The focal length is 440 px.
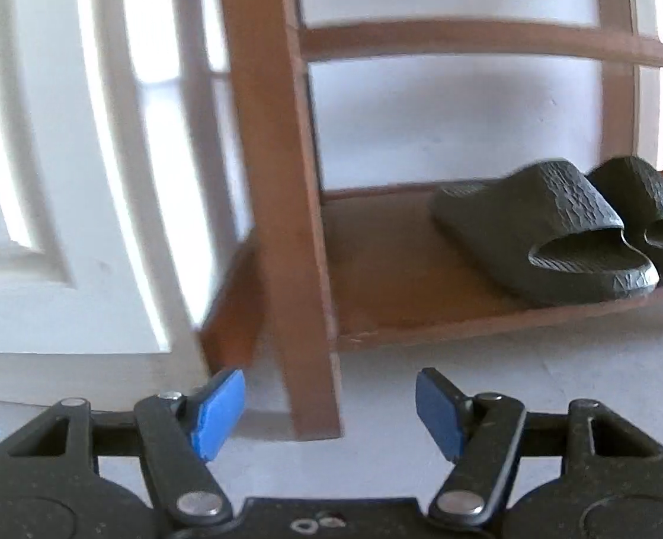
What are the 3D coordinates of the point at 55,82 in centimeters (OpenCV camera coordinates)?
(-17.4, -11.9, 21.8)

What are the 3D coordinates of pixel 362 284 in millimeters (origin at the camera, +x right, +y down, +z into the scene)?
(22, 11, 314)

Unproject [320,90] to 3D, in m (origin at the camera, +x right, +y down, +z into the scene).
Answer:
(-0.016, -0.247, 0.569)

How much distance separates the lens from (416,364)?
1.217ft

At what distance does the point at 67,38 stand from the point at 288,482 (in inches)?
12.94

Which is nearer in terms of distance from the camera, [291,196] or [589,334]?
[291,196]

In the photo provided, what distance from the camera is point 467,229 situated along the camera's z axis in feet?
1.105

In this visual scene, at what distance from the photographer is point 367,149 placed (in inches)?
23.85

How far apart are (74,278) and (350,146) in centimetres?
43.0

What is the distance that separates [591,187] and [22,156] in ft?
1.323

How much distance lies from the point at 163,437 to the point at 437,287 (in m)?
0.251

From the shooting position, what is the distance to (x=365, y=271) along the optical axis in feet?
1.085

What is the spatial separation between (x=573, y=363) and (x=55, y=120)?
1.447 feet

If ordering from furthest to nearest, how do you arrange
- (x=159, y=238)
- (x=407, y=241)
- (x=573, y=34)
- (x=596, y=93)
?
(x=596, y=93) > (x=407, y=241) > (x=159, y=238) > (x=573, y=34)

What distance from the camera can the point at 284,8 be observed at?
200mm

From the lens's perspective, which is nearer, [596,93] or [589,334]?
[589,334]

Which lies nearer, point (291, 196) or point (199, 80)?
point (291, 196)

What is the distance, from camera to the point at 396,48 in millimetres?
209

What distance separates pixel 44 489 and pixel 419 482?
0.257 meters

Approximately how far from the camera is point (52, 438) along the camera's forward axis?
0.075 m

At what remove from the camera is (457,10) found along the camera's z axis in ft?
1.696

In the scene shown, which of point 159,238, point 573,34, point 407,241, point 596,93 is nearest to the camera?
point 573,34

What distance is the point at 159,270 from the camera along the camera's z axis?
0.948 ft
